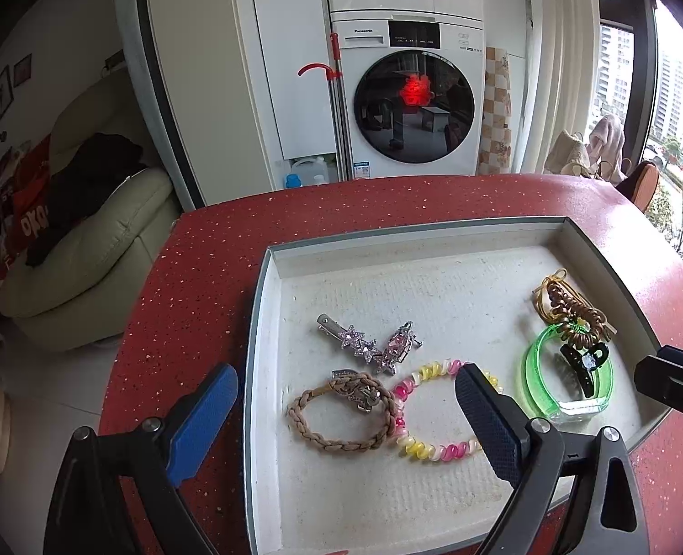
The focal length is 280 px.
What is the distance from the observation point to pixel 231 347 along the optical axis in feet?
0.65

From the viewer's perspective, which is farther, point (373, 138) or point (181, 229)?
point (373, 138)

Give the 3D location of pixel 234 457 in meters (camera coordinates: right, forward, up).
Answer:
(-0.067, 0.139, -0.111)

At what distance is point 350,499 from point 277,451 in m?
0.05

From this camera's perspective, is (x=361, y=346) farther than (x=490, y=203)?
No

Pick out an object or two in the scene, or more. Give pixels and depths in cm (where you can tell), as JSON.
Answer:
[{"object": "braided tan leather bracelet", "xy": [341, 411]}, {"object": "shallow grey tray", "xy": [263, 340], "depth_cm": 17.6}]

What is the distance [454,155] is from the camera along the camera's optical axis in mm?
1078

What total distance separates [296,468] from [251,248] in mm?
213

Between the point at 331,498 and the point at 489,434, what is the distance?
0.10 m

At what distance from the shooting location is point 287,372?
0.580 feet

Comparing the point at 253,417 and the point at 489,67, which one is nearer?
the point at 253,417

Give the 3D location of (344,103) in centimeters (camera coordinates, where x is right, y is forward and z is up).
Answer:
(0.9, 82.1, 58.4)

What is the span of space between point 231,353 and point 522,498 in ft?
0.66

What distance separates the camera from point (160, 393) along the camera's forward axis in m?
0.17

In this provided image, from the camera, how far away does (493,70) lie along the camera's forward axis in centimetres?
82.9

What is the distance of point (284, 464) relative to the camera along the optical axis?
13.4cm

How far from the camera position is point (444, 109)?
934 millimetres

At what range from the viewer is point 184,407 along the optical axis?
7.5 centimetres
